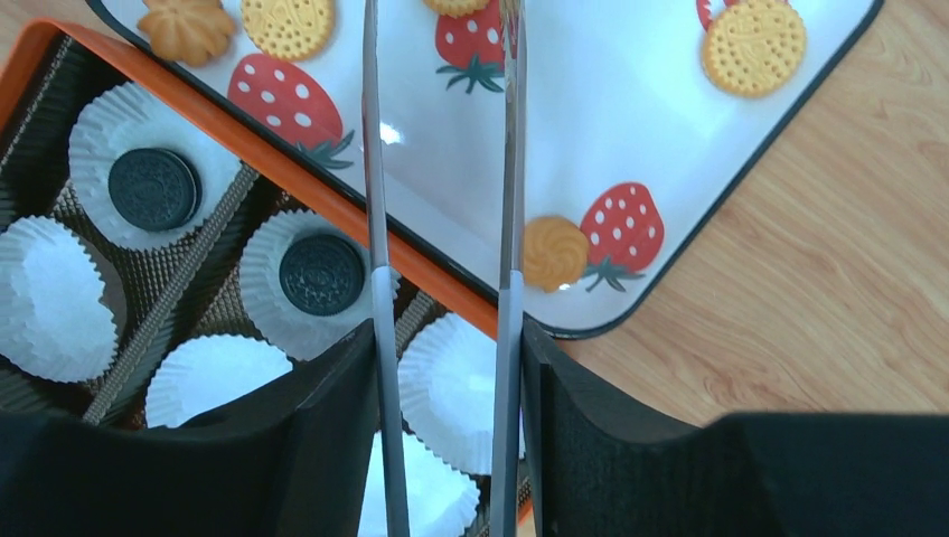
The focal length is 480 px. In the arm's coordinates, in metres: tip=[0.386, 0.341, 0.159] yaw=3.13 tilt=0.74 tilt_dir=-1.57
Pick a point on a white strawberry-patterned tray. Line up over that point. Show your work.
White strawberry-patterned tray: pixel (647, 142)
Spot straight below the gripper: (463, 274)
Error right in the image ≈ 0.100 m
Error up in the image ≈ 0.072 m
Image right, in the arm's axes = (cos(yaw), sin(yaw)) = (cos(3.13), sin(3.13)) = (-1.000, 0.012)
Image up, in the arm's axes = (-sin(yaw), cos(yaw)) = (-0.012, -1.000)
Move = error right * image right + error up * image up = 0.100 * (-1.000, 0.012) + 0.072 * (-0.012, -1.000) = (-0.101, -0.071) m
New position = tip + move = (0.386, 0.341) + (-0.101, -0.071) = (0.285, 0.270) m
Length of the move = sqrt((-0.101)^2 + (-0.071)^2) = 0.123 m
Already lined up (within 0.02 m)? 0.123 >= 0.02, so no
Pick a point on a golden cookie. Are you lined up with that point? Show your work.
Golden cookie: pixel (755, 38)
Spot straight below the gripper: (463, 274)
Error right in the image ≈ 0.149 m
Error up in the image ≈ 0.122 m
Image right, in the arm's axes = (cos(yaw), sin(yaw)) = (cos(3.13), sin(3.13)) = (-1.000, 0.012)
Image up, in the arm's axes = (-sin(yaw), cos(yaw)) = (-0.012, -1.000)
Move = error right * image right + error up * image up = 0.149 * (-1.000, 0.012) + 0.122 * (-0.012, -1.000) = (-0.150, -0.120) m
New position = tip + move = (0.386, 0.341) + (-0.150, -0.120) = (0.236, 0.221) m
Length of the move = sqrt((-0.150)^2 + (-0.120)^2) = 0.192 m
Lined up (within 0.02 m)? 0.192 >= 0.02, so no
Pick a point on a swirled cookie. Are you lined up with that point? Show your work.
Swirled cookie: pixel (189, 28)
Spot straight below the gripper: (463, 274)
Error right in the image ≈ -0.138 m
Error up in the image ≈ 0.127 m
Image right, in the arm's axes = (cos(yaw), sin(yaw)) = (cos(3.13), sin(3.13)) = (-1.000, 0.012)
Image up, in the arm's axes = (-sin(yaw), cos(yaw)) = (-0.012, -1.000)
Move = error right * image right + error up * image up = -0.138 * (-1.000, 0.012) + 0.127 * (-0.012, -1.000) = (0.136, -0.129) m
New position = tip + move = (0.386, 0.341) + (0.136, -0.129) = (0.522, 0.212) m
Length of the move = sqrt(0.136^2 + (-0.129)^2) = 0.187 m
Lined up (within 0.02 m)? 0.187 >= 0.02, so no
